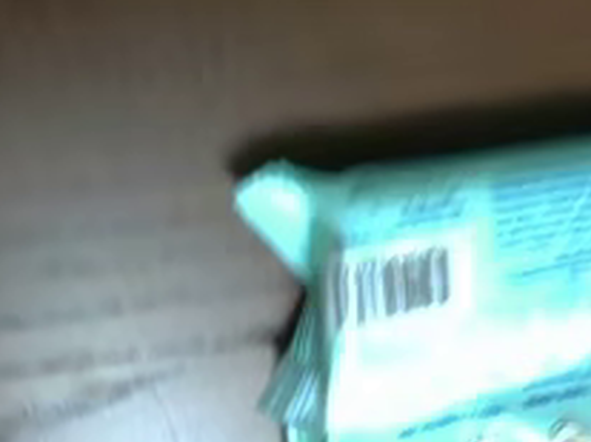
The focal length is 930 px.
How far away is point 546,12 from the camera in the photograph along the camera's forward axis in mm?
193

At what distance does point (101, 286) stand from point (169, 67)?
43 millimetres

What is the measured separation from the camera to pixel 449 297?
0.182m

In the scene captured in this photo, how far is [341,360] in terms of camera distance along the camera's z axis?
0.593 feet

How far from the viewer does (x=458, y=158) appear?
7.14 inches

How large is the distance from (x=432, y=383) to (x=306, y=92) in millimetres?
63

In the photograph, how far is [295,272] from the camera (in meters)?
0.194

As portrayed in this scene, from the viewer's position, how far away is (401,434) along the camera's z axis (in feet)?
0.622

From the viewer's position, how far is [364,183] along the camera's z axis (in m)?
0.176

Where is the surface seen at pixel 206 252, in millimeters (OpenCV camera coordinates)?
(-16, 6, 189)

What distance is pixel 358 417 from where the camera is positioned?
0.609 feet

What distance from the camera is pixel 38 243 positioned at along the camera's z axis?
0.593ft

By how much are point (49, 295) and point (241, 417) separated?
4.6cm

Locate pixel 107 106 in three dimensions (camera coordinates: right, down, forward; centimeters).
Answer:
(-3.3, -2.1, 17.7)

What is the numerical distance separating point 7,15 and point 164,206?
43 millimetres

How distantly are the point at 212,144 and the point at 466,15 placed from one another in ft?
0.189

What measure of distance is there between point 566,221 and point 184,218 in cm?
7.5

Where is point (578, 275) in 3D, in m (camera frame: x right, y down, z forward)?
(0.058, 0.011, 0.185)
